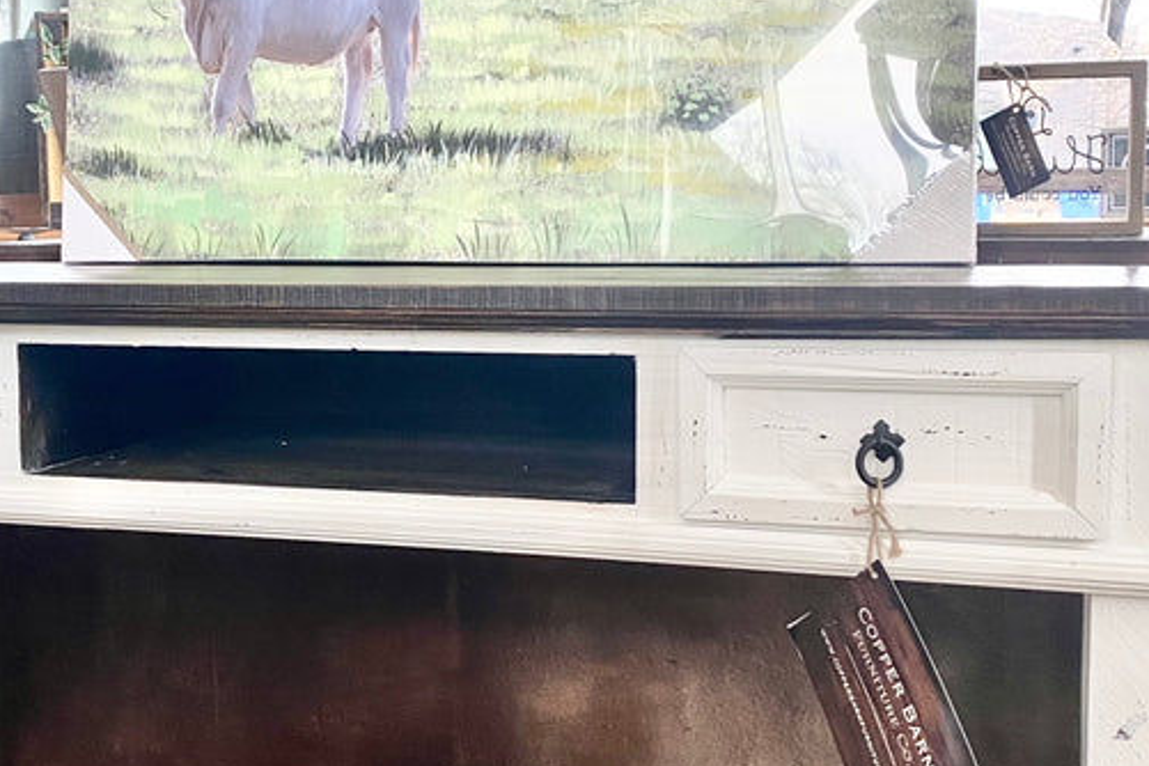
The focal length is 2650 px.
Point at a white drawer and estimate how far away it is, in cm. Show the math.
Position in the image: (941, 418)
Endpoints: (684, 427), (1106, 446)
Size in the image = √((1106 - 684)² + (446 - 427)²) = 422 px
Actual size ≈ 29.8 cm
Depth = focal length × actual size / size in the image = 2650 × 29.8 / 422 = 187.1 cm
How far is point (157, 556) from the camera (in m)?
2.58
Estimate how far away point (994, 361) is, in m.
1.84
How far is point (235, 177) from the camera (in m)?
2.27
